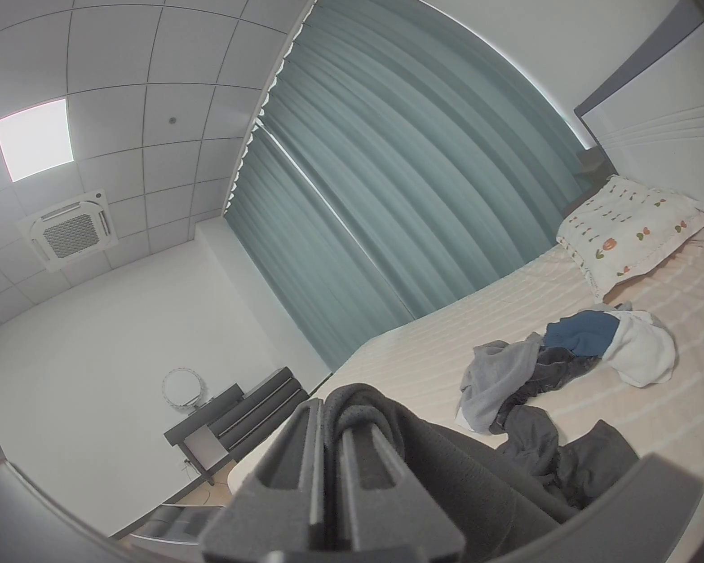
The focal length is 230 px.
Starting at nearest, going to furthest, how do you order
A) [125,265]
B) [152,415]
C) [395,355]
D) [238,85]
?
[395,355], [238,85], [152,415], [125,265]

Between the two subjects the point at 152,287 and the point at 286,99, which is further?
the point at 152,287

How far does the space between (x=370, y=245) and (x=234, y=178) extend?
81.24 inches

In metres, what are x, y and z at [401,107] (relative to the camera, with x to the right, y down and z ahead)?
(0.371, -1.182, 1.364)

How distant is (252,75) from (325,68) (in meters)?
0.72

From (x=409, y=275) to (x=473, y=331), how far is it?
992 mm

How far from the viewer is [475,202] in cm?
139.0

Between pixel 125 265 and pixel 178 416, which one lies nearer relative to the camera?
pixel 178 416

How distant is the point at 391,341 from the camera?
5.089 feet

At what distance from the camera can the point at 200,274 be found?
2.90 meters

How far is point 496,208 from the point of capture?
52.64 inches

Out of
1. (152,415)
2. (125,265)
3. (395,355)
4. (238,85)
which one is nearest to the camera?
(395,355)

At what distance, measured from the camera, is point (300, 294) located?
2.80 m

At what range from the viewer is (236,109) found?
5.875ft

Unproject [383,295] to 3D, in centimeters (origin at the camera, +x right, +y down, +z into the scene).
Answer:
(28.5, 12.7, 210.3)

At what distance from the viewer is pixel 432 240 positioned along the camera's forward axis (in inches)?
65.38

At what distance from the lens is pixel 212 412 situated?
2.03 meters

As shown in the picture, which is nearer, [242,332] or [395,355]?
[395,355]

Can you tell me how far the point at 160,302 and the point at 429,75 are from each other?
3648 millimetres

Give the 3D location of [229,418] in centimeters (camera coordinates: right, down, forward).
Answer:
(-129.3, 150.5, 209.2)

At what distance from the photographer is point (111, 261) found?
2.01m

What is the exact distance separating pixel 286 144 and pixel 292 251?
1.15m

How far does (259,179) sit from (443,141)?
2.00 meters
